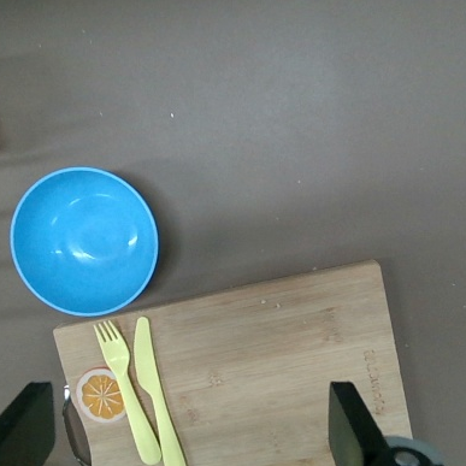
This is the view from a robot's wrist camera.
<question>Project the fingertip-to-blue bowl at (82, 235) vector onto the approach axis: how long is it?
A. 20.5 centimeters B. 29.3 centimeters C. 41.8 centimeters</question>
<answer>B</answer>
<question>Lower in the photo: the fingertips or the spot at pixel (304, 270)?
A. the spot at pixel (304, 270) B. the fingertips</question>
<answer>B</answer>
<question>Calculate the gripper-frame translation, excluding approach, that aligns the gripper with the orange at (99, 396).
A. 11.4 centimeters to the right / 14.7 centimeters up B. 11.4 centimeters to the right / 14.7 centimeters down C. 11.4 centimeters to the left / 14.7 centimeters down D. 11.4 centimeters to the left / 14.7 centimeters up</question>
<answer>C</answer>
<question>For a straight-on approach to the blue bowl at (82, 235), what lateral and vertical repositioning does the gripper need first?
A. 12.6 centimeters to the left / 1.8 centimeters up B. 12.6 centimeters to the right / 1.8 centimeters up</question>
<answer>A</answer>
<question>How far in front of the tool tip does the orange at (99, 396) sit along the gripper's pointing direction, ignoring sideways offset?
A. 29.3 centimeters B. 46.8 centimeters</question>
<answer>A</answer>
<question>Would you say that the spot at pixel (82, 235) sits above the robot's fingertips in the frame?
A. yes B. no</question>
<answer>A</answer>
